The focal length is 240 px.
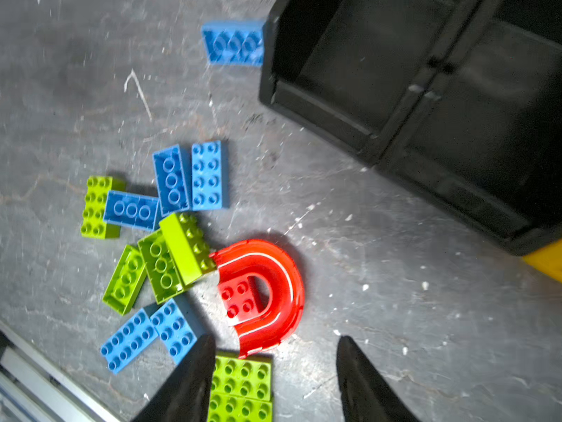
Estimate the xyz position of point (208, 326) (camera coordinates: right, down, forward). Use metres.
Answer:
(-0.076, 0.112, 0.244)

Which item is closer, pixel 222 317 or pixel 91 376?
pixel 222 317

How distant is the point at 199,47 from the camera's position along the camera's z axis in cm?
27.1

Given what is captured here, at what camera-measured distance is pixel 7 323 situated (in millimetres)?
290

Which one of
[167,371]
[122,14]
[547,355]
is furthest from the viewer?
[122,14]

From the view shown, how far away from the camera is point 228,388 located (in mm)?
223

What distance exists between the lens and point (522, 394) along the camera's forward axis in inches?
7.59

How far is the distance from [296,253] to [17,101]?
430 mm

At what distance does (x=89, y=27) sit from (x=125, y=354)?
378 mm

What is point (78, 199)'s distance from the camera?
28.5 centimetres

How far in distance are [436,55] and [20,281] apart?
0.483 metres

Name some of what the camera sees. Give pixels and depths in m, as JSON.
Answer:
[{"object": "red plastic arch lego", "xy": [282, 278], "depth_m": 0.221}]

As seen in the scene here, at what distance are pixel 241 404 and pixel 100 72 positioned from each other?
393mm

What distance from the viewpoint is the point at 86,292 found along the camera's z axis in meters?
0.273

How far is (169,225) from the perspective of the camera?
226 millimetres

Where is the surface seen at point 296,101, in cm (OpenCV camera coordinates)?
(1.3, -8.8, 20.3)

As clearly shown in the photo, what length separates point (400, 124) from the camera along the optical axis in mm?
167

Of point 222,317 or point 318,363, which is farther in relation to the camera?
point 222,317
